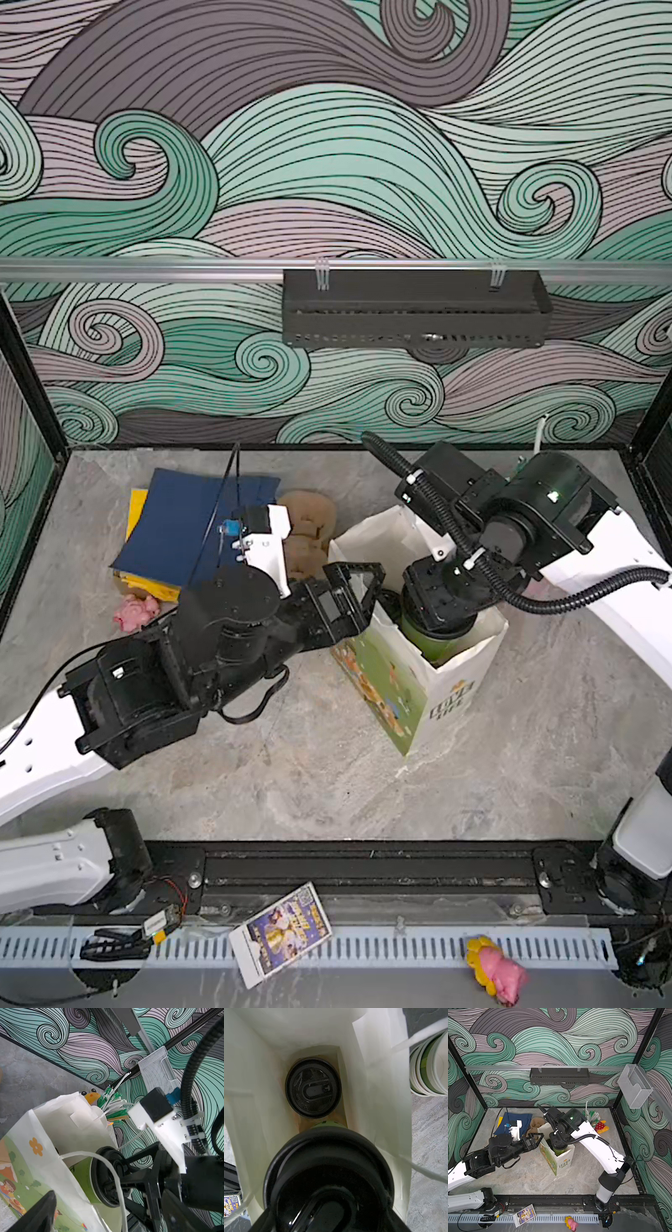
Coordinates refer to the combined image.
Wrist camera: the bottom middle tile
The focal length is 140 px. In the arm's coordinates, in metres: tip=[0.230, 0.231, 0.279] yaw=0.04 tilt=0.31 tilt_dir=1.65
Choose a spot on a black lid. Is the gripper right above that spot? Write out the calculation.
Black lid: pixel (328, 1177)
Going straight down, the gripper lands at: (327, 1128)
Error right in the image ≈ 0.001 m
Error up in the image ≈ 0.027 m, ignoring height (the point only appears below the landing spot because of the viewpoint)
Image right, in the arm's axes = (cos(yaw), sin(yaw)) = (cos(0.04), sin(0.04)) = (0.999, 0.040)
Image up, in the arm's axes = (-sin(yaw), cos(yaw)) = (-0.040, 0.999)
Move = error right · image right + error up · image up = 0.001 · (0.999, 0.040) + 0.027 · (-0.040, 0.999) = (0.000, 0.027) m
Goal = tip + move = (0.230, 0.231) + (0.000, 0.027) = (0.230, 0.258) m
Distance to move = √(0.000² + 0.027²) = 0.027 m
Lined up (within 0.02 m)? 0.027 ≥ 0.02, so no
